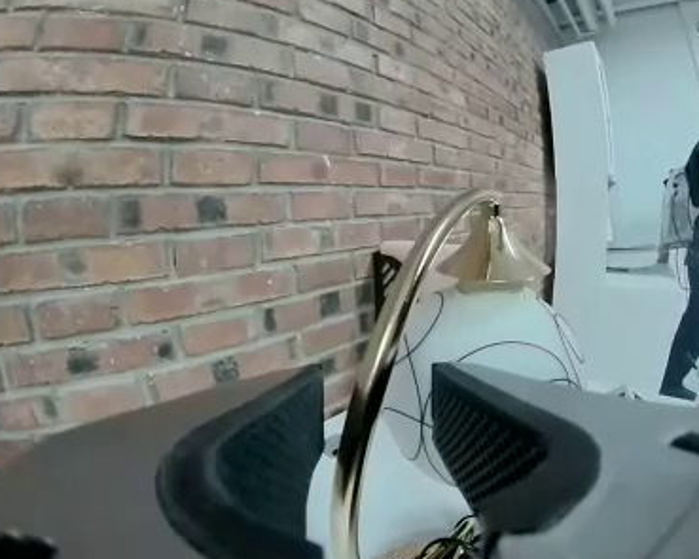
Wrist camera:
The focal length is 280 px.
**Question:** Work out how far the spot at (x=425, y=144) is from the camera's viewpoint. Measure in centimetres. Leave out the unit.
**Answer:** 58.8

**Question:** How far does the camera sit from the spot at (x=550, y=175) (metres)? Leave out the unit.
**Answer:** 1.219

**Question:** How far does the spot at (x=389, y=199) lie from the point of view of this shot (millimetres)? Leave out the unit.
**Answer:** 548

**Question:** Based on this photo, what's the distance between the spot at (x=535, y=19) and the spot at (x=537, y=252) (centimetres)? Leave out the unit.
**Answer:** 136.3

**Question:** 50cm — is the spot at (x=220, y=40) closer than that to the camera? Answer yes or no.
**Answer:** Yes

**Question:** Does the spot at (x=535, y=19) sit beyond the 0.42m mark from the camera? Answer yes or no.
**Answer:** Yes

